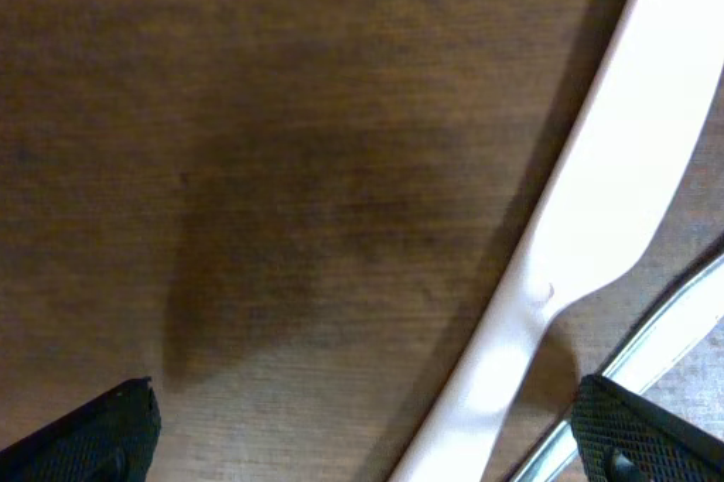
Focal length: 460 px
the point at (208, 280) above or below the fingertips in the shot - above
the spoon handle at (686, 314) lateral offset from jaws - 6.7 centimeters to the right
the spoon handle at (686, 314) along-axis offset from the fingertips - 0.8 centimeters
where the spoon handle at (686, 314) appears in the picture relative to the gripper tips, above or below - above
